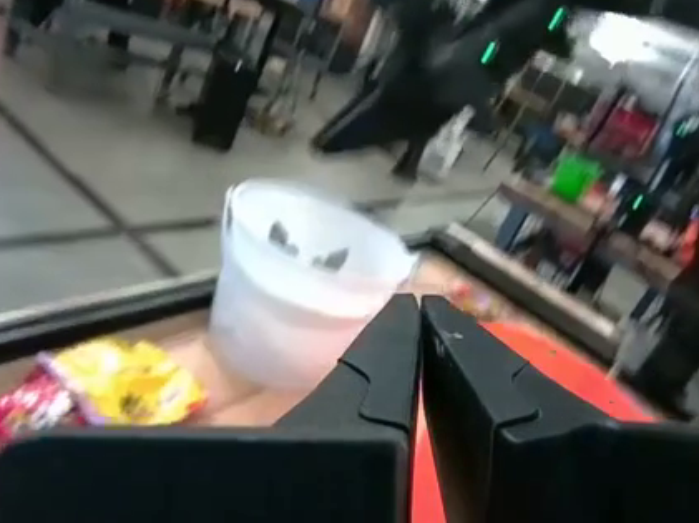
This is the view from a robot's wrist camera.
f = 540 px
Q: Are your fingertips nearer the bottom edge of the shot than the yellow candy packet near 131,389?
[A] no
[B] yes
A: [A] no
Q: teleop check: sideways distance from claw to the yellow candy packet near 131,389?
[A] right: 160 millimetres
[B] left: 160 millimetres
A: [B] left: 160 millimetres
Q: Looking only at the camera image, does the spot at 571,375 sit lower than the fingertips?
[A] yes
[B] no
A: [A] yes
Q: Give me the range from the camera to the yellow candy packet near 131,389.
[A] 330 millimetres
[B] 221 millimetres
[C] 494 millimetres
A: [A] 330 millimetres
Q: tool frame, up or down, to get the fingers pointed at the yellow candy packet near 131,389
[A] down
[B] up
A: [A] down
